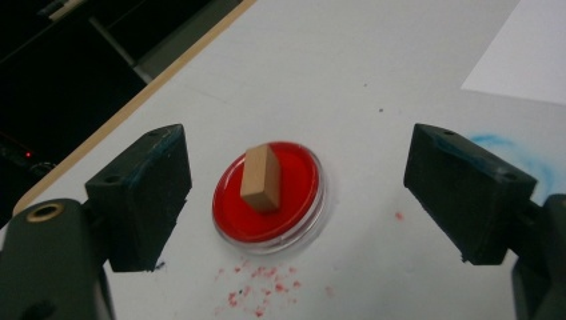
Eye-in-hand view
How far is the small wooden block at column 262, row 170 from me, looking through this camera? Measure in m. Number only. 0.169
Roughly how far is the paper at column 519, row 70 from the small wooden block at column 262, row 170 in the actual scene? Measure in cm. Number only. 17.3
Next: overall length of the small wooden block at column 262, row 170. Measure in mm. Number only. 40
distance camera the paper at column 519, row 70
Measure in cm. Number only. 18.1
